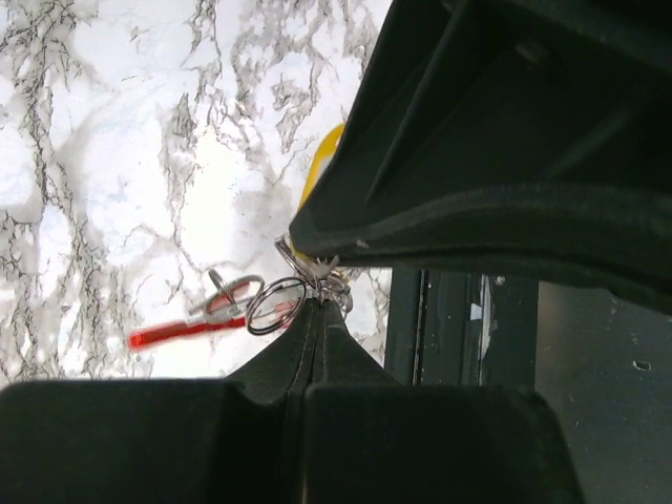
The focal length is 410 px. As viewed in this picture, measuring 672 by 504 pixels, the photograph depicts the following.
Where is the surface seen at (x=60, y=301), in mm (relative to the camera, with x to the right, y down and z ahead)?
(-225, 36, 329)

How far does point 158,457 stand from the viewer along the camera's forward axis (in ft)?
0.100

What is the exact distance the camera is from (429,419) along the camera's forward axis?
0.032m

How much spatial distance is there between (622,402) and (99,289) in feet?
1.734

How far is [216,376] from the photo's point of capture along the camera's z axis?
1.152ft

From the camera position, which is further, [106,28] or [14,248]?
[106,28]

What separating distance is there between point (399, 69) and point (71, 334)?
34.4 cm

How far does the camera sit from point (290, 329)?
4.44 inches

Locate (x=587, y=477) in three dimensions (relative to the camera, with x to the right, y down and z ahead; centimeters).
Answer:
(25.7, 22.8, 42.1)

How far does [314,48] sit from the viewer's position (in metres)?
0.393

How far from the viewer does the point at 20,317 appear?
1.058ft

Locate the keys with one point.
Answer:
(320,173)

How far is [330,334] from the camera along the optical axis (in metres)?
0.107

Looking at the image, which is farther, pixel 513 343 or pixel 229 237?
pixel 513 343

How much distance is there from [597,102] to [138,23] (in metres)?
0.411

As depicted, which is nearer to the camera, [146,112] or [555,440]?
[555,440]

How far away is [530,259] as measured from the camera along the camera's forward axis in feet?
0.248

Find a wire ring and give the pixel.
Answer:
[275,305]
